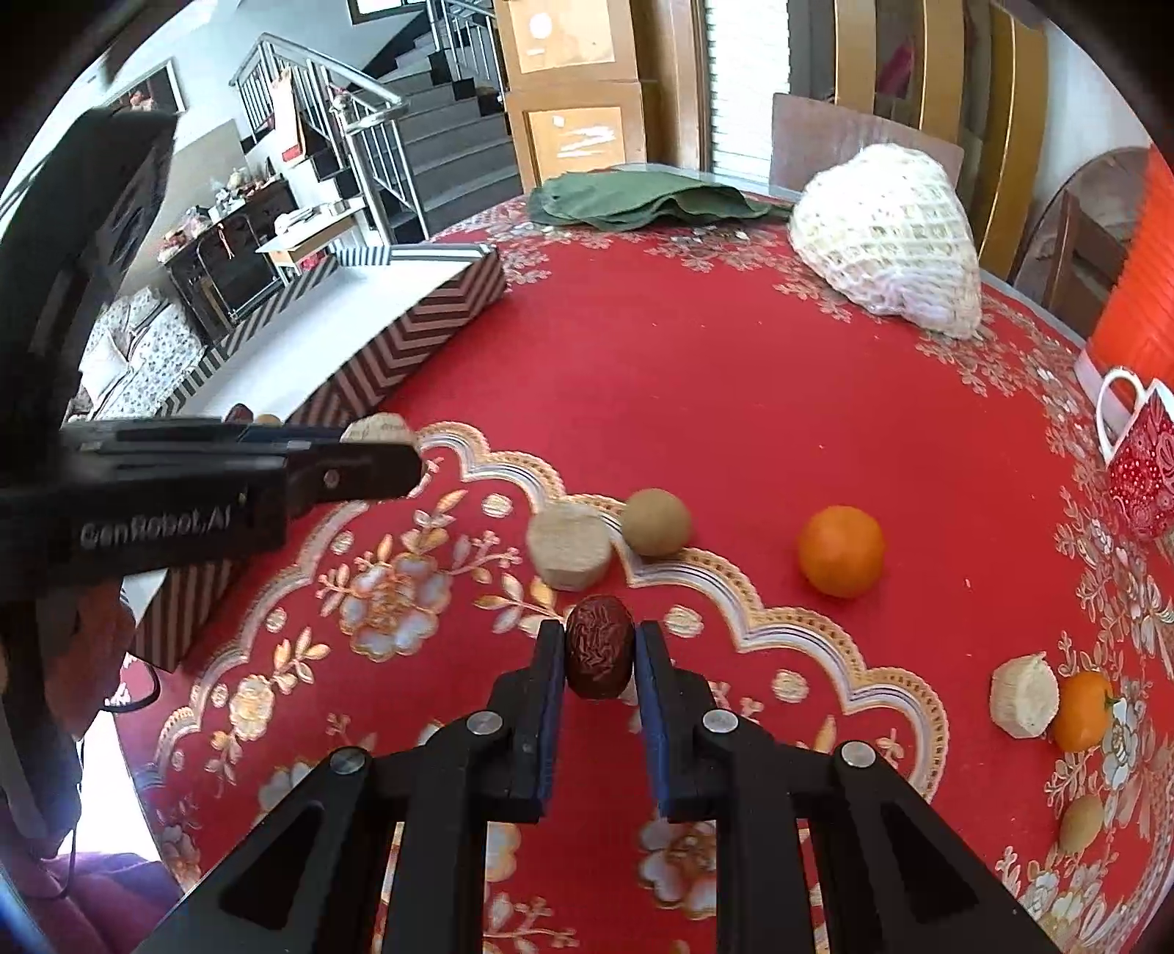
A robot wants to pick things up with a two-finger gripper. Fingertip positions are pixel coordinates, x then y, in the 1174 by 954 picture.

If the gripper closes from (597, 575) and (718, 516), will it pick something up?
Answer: No

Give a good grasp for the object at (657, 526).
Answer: [[622, 502], [693, 567]]

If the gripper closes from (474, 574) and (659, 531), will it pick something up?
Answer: No

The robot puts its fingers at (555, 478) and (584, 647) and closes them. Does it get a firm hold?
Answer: Yes

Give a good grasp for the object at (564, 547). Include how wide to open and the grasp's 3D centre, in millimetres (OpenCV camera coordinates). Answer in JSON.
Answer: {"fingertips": [[542, 637], [600, 481]], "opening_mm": 68, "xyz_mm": [-6, 12, 167]}

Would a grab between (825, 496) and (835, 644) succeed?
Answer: Yes

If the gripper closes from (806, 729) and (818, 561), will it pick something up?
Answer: No

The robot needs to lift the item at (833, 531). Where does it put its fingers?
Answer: [[777, 520], [886, 608]]

